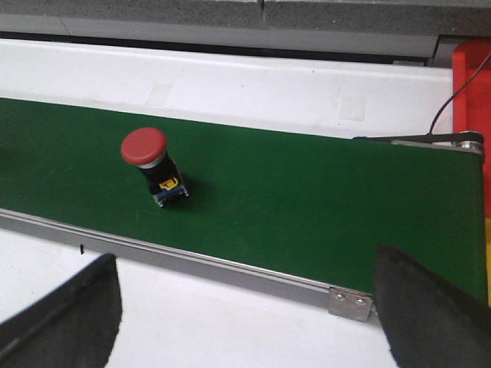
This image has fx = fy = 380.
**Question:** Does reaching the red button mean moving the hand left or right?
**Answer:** Left, no doubt.

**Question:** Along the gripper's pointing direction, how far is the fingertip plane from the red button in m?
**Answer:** The red button is 0.192 m ahead.

